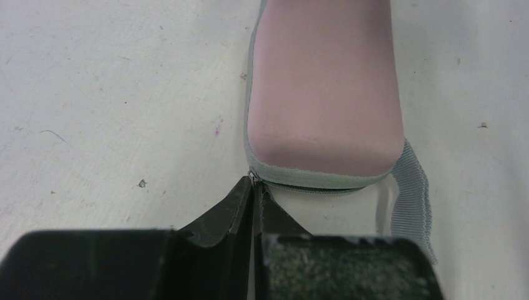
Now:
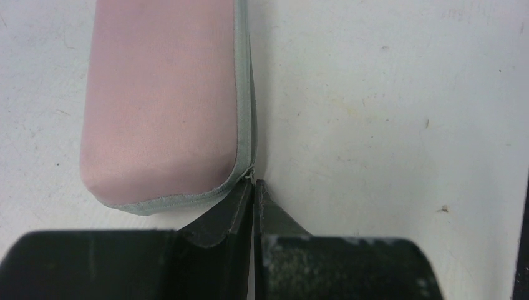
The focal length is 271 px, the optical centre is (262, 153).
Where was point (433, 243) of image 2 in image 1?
[480, 152]
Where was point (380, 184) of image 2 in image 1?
[428, 108]
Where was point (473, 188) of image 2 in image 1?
[505, 109]
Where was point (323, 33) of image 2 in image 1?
out of view
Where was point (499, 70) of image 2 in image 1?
[510, 21]
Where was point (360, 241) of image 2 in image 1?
on the gripper
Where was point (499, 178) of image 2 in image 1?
[524, 101]
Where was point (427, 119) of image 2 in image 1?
[457, 59]
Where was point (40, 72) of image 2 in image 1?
[97, 25]
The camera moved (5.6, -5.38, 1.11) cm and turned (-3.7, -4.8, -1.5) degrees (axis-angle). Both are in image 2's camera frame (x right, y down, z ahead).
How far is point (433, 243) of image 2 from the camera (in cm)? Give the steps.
In image 1: (480, 152)
Lens distortion: small
With the camera's turn undone = (480, 152) rotated by (3.7, 4.8, 1.5) degrees = (521, 140)
Parallax in y = 140 - 243 = -103 px
Pixels from centre = 140 - 153 = -13 px
Depth = (focal length × move down - pixels from centre × move ahead) / parallax = (271 × (-5.38) - (-13) × 1.11) / (-103) = (-1457.98 - (-14.43)) / (-103) = -1443.55 / (-103) = 14.0 cm
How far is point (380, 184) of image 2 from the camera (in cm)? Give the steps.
In image 1: (428, 108)
Lens distortion: small
With the camera's turn undone = (428, 108) rotated by (3.7, 4.8, 1.5) degrees = (465, 92)
Parallax in y = 92 - 184 = -92 px
Pixels from centre = 92 - 153 = -61 px
Depth = (focal length × move down - pixels from centre × move ahead) / parallax = (271 × (-5.38) - (-61) × 1.11) / (-92) = (-1457.98 - (-67.71)) / (-92) = -1390.27 / (-92) = 15.1 cm
